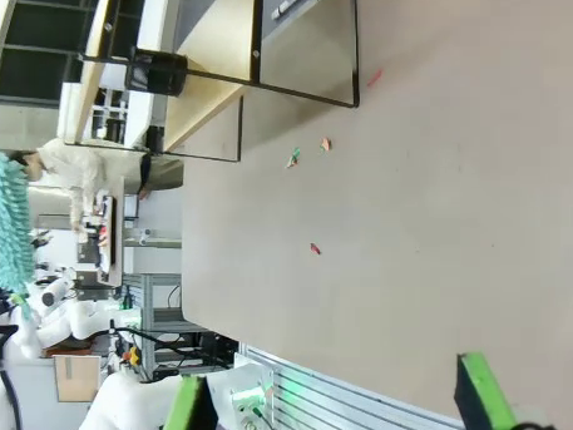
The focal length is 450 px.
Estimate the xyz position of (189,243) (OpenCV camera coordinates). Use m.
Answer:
(-0.264, 0.077, 1.210)

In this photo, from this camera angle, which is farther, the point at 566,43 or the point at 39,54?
the point at 39,54

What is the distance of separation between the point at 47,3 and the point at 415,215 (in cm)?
648.1

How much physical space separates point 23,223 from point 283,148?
470 mm

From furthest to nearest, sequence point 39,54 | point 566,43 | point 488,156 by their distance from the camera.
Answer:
point 39,54 → point 488,156 → point 566,43

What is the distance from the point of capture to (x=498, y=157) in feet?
1.313

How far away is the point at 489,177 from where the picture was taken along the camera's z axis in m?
0.407

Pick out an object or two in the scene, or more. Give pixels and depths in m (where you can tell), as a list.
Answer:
- table (483, 177): 0.415 m
- shelf (221, 65)

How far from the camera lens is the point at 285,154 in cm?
77.2

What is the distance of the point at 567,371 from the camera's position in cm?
31.6

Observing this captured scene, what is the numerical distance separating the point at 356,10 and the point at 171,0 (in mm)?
1765

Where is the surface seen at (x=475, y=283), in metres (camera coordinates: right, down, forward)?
(0.187, 0.068, 0.415)

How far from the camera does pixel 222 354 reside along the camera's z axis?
9.419 ft

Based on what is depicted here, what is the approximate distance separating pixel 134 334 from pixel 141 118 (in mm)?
1281

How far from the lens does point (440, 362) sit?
17.48 inches

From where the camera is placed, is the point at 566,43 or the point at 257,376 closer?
the point at 566,43

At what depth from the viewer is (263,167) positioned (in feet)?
2.752

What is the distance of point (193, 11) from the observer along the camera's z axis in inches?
92.75
